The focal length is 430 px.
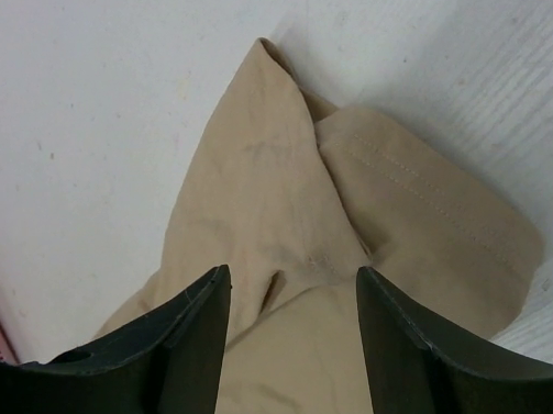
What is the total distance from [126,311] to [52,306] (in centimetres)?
20.4

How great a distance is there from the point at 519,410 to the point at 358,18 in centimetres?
19.0

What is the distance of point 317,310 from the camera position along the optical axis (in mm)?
246

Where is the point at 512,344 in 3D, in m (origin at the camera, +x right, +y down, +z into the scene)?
(0.102, 0.059, 0.178)

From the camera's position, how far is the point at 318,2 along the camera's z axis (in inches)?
8.39

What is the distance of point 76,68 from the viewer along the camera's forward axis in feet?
1.220

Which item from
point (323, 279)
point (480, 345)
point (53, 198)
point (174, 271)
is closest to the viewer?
point (480, 345)

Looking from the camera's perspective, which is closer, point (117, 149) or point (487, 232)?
point (487, 232)

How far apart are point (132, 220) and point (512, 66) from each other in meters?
0.293

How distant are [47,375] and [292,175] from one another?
0.532 ft

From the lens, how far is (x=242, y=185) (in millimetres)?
240

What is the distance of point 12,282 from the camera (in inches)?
22.83

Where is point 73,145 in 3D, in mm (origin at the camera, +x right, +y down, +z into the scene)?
(-184, -56, 402)

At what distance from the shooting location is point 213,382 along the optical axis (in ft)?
0.397

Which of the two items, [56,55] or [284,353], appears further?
[56,55]

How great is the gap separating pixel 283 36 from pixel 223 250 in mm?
125

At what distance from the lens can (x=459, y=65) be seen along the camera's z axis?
0.175 metres

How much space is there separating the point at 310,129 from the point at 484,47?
3.05 inches

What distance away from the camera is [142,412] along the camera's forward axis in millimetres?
66

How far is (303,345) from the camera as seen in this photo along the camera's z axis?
257 mm

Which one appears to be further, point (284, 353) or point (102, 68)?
point (102, 68)

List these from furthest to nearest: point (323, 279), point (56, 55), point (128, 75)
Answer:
1. point (56, 55)
2. point (128, 75)
3. point (323, 279)

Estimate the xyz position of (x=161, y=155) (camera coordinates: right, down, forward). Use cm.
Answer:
(-8.3, -3.7, 31.7)
